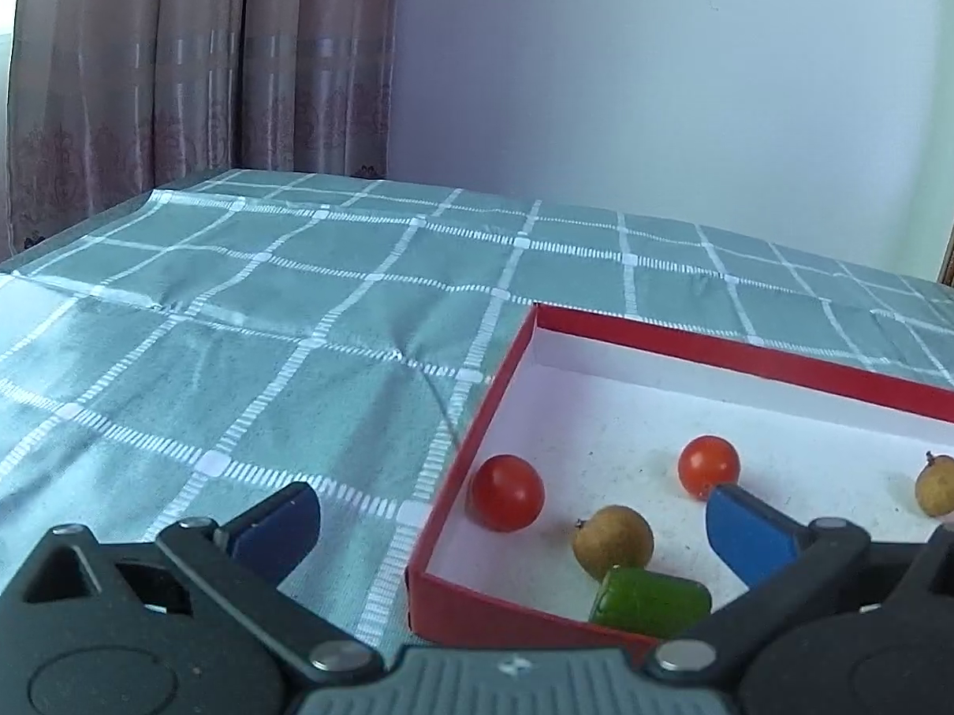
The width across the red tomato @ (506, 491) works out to 2.7 cm.
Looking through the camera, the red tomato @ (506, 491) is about 20.2 cm away.
